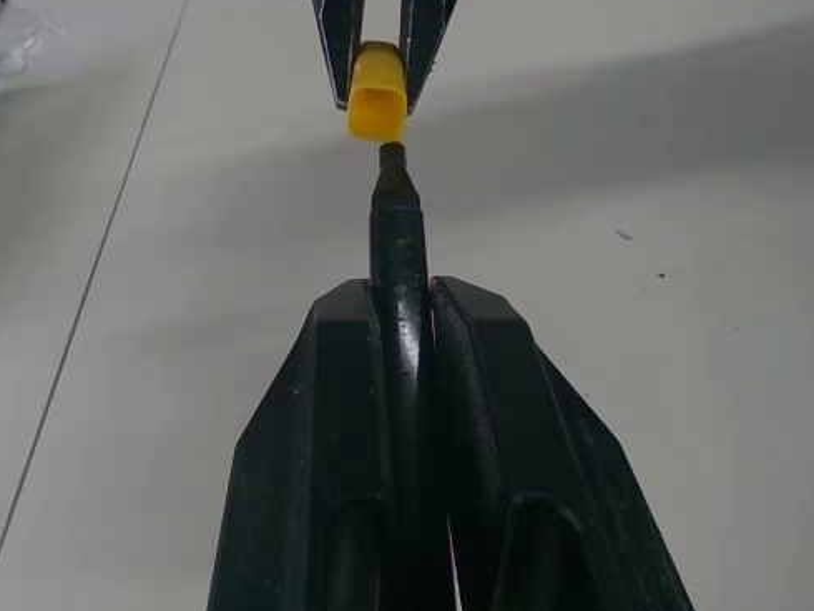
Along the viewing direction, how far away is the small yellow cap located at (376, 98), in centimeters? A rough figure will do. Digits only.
12
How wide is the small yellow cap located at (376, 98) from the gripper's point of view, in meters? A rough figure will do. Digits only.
0.01
